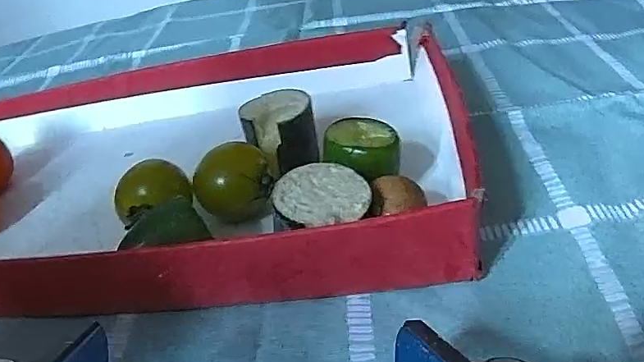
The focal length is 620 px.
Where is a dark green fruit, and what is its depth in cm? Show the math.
Position in the image: (233, 181)
Opposite edges: (221, 143), (243, 221)
Size in the image = √((243 − 221)² + (221 − 143)²) = 81 px
True size ≈ 3.5 cm
Distance from the camera = focal length × true size ÷ size in the image = 620 × 3.5 ÷ 81 = 26.8 cm
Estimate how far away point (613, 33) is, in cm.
38.7
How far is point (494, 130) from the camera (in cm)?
30.0
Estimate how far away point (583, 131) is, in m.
0.280
